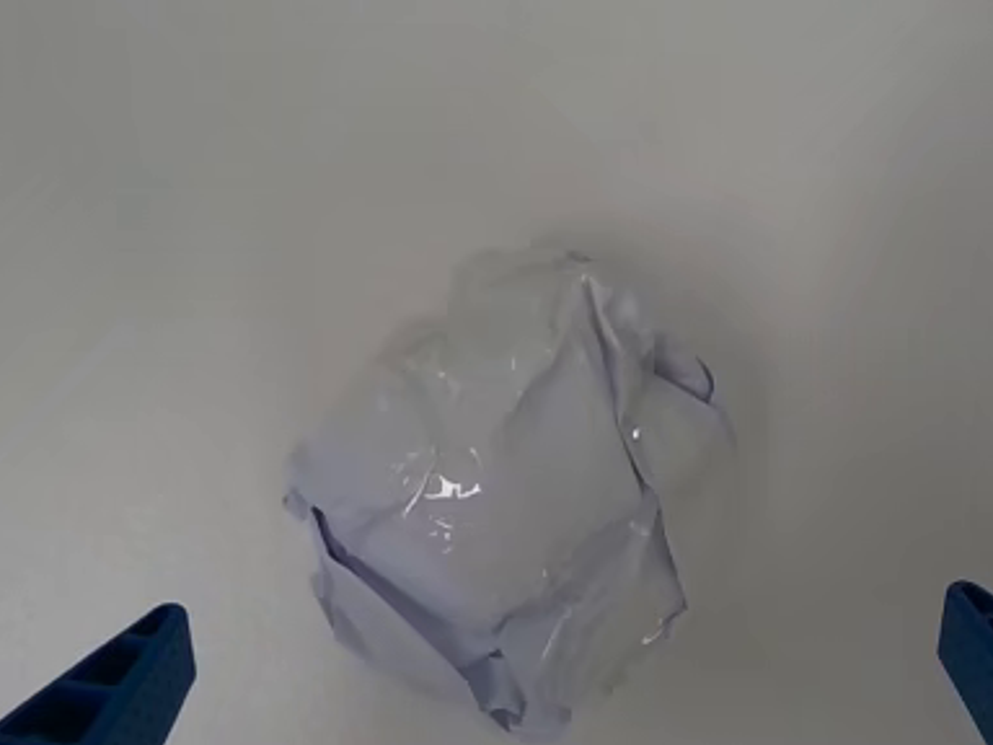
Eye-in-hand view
the trash at pixel (518, 503) physical width	7.3 cm
measured depth of the trash at pixel (518, 503)	15.3 cm
